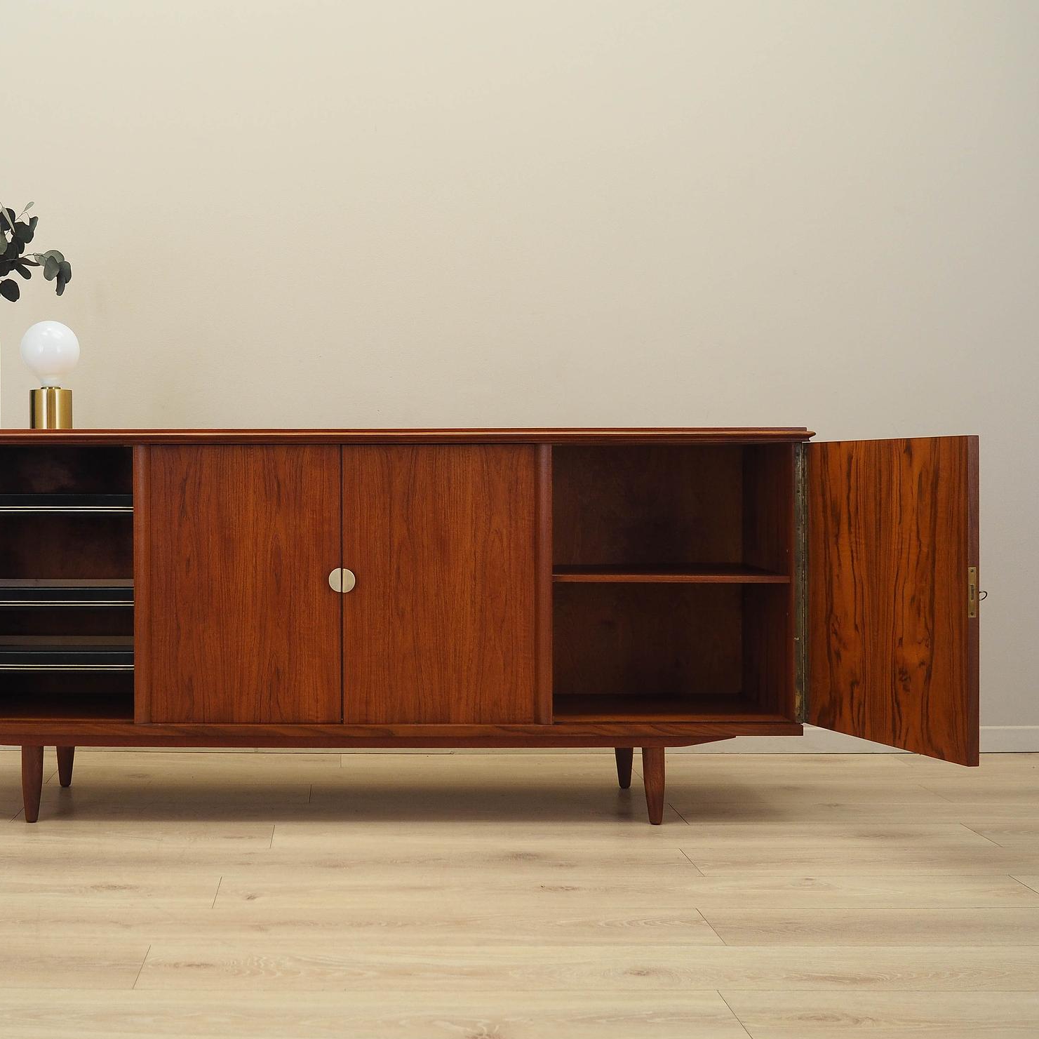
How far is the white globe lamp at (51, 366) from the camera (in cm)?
304.2
